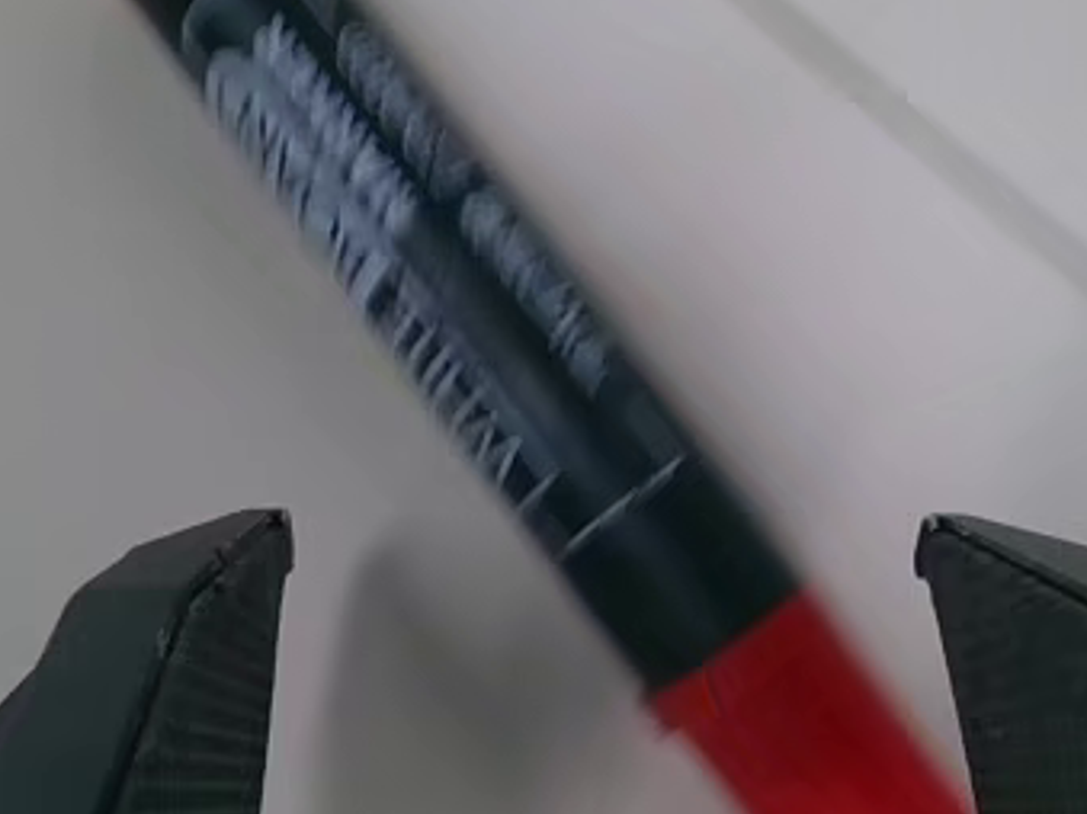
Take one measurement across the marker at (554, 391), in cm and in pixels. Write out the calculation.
Physical size ≈ 1.7 cm
Endpoints: (469, 454), (619, 344)
Apparent size = √((619 - 469)² + (454 - 344)²) = 186 px
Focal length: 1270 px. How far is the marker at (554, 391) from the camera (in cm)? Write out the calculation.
Depth = focal length · physical size / apparent size = 1270 · 1.7 / 186 = 11.6 cm
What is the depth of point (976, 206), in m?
0.137
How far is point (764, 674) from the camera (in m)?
0.107
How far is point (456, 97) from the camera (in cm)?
13.6
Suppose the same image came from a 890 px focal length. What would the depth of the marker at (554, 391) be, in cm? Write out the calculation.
Depth = focal length · physical size / apparent size = 890 · 1.7 / 186 = 8.1 cm
